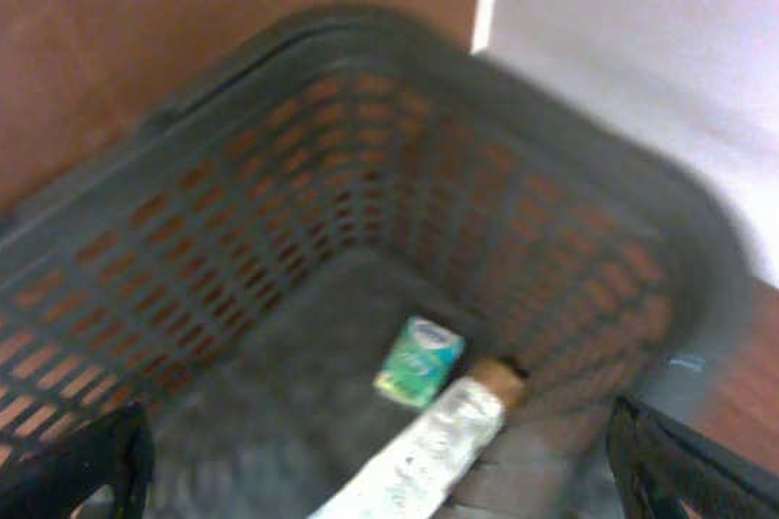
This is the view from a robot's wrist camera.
Question: What is the forward (approach-axis) distance from the jaw tips to the grey slotted basket at (361,188) in inches?
Answer: 13.0

Question: How much approach distance remains between the fingertips and the green pack at (426,353) in inches?
Answer: 10.4

Question: With respect to the gripper, is the grey slotted basket at (361,188) located on the left or on the right?
Answer: left

Question: Would you need to slide right to line up with the green pack at (426,353)?
Answer: yes

